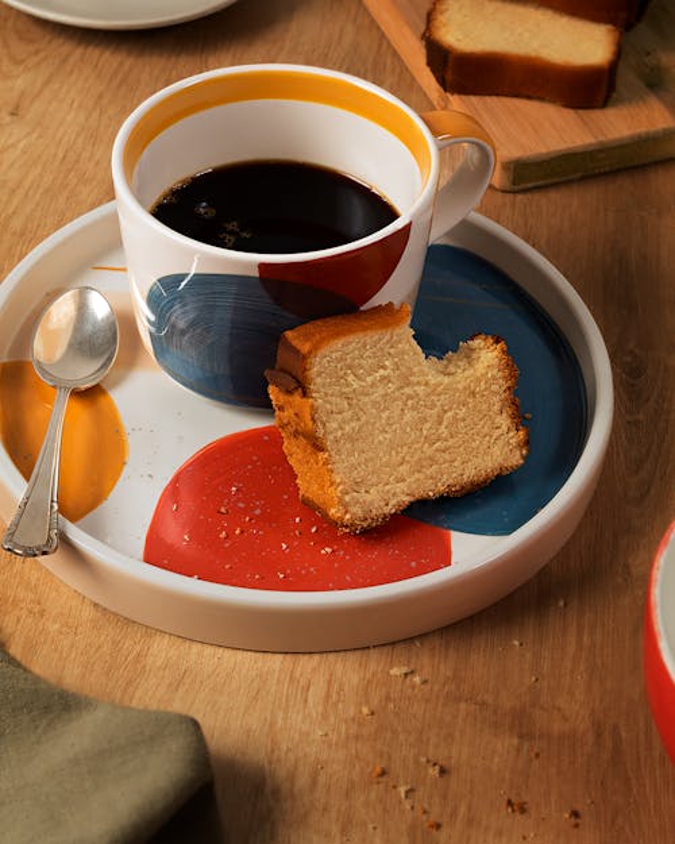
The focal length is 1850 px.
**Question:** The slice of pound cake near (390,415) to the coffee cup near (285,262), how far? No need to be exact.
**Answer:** 0.05 m.

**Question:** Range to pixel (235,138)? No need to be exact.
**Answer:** 0.59 m.

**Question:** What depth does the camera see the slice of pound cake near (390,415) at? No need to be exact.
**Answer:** 0.54 m.

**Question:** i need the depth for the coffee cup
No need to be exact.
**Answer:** 0.52 m.

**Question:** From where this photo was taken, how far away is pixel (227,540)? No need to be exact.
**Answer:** 0.53 m.

